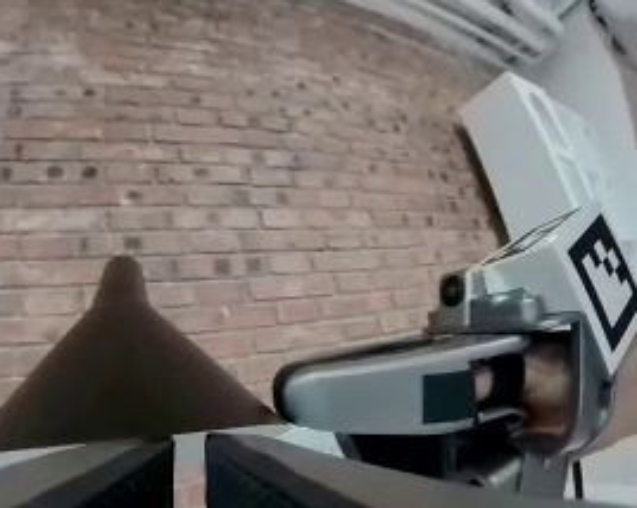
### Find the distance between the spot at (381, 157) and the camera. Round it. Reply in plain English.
Around 120 centimeters.

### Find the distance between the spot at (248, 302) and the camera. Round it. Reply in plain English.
Around 78 centimeters.

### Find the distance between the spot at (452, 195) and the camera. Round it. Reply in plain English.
Around 136 centimeters.

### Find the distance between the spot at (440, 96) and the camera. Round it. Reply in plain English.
Around 161 centimeters.

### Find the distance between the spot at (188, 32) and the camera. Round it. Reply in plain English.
Around 96 centimeters.

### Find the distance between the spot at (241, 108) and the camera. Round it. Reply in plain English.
Around 96 centimeters.

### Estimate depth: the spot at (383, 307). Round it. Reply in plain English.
The spot at (383, 307) sits about 100 centimeters away.

